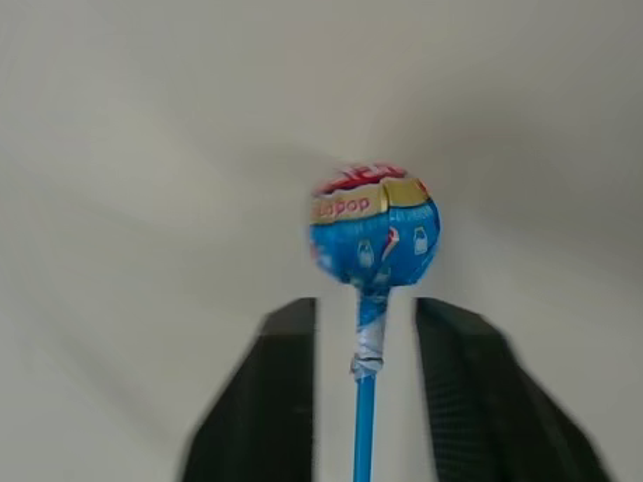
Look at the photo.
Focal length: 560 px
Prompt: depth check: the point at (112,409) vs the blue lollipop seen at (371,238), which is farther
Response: The point at (112,409).

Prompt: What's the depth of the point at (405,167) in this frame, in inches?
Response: Maybe 4.7 in.

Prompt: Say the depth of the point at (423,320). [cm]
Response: 9.6 cm from the camera.

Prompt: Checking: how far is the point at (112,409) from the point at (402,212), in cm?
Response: Somewhere around 10.7 cm.

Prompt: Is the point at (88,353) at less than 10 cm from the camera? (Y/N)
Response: N

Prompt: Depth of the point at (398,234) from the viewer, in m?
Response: Its depth is about 0.100 m.

